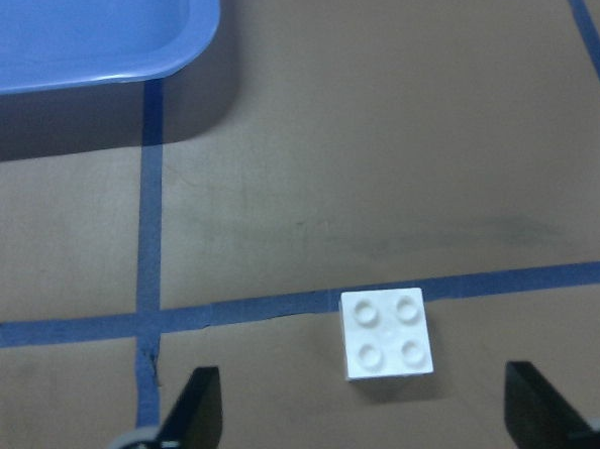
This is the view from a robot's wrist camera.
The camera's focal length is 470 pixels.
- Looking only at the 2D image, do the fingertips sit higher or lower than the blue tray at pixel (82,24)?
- Lower
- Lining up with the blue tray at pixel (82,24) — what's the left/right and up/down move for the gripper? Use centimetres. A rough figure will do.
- Left: 15 centimeters; up: 15 centimeters
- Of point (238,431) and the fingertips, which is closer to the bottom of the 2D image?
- Point (238,431)
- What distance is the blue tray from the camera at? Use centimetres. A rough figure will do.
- Roughly 26 centimeters
